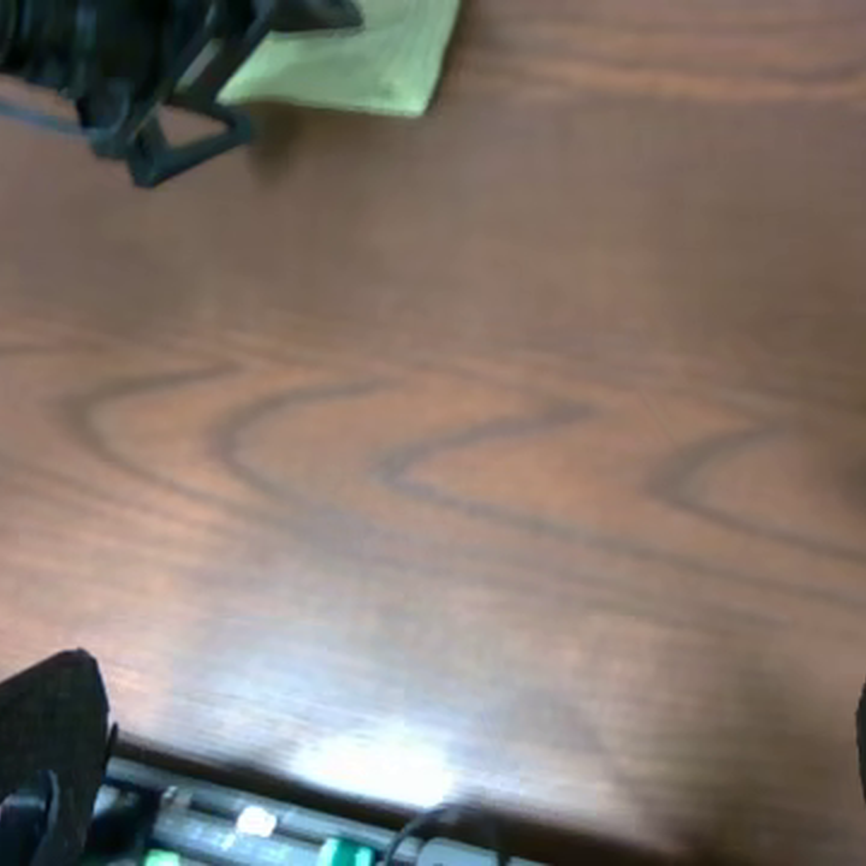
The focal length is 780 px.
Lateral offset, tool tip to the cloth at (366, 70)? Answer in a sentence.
With respect to the gripper tips, the lateral displacement of the cloth at (366, 70) is 6.6cm left.
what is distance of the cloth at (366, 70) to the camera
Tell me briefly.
The depth at the cloth at (366, 70) is 45.7cm.
